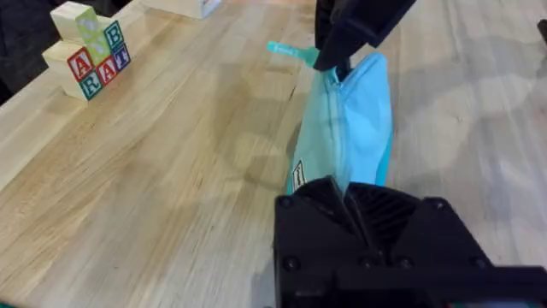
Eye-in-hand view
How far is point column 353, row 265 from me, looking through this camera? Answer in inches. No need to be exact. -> 4
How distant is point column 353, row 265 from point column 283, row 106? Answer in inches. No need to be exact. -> 12
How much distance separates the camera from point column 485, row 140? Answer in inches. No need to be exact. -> 14
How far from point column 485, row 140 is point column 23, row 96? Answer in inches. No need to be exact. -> 22
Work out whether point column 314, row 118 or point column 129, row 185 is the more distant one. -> point column 129, row 185
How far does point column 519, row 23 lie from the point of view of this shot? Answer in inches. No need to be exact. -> 22
